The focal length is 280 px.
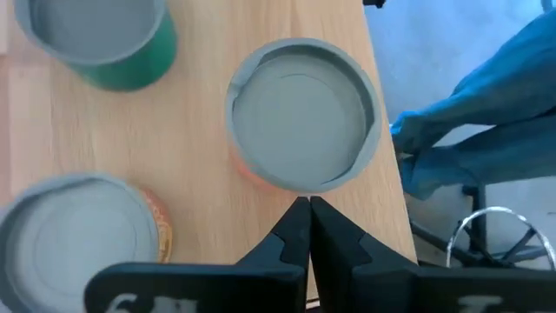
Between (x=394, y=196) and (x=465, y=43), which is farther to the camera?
(x=465, y=43)

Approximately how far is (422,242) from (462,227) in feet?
0.512

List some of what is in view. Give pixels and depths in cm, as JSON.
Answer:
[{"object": "orange-labelled can", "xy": [302, 115], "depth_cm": 12.9}]

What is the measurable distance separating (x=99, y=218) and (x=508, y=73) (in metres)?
0.707

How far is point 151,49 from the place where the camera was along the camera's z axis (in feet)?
0.471

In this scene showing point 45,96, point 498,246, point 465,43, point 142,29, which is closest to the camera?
point 142,29

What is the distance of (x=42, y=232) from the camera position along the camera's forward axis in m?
0.118

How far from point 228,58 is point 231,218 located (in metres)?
0.099

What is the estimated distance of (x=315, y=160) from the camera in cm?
12.6

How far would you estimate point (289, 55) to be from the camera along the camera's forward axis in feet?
0.430

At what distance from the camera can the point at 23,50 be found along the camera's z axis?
298 mm

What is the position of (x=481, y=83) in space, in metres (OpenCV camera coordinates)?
(0.446, -0.167, 0.616)

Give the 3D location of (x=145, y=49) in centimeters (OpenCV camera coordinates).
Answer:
(-6.8, -5.5, 14.0)

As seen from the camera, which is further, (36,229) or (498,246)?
(498,246)

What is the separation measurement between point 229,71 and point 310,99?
7.0cm

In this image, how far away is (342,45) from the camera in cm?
19.4

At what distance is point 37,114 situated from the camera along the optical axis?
288mm

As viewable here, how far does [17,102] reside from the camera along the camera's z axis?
288mm
